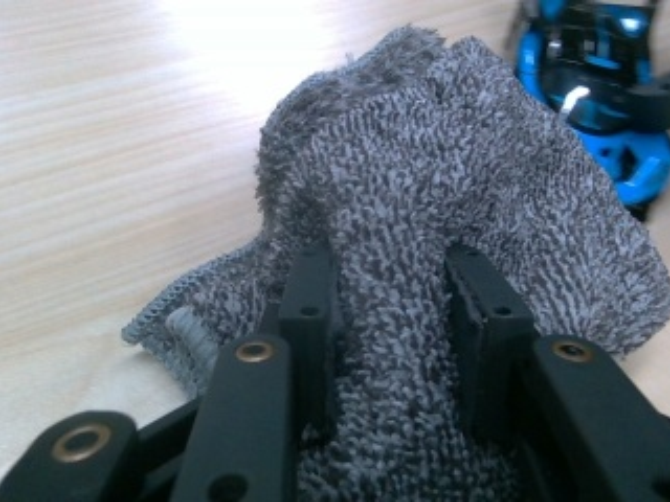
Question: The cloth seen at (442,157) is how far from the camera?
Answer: approximately 3.7 inches

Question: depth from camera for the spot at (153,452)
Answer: approximately 2.5 inches

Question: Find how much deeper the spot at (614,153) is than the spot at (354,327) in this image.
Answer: approximately 3.7 inches

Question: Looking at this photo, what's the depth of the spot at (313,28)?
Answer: approximately 9.4 inches

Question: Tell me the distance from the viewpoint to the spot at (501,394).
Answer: approximately 2.8 inches

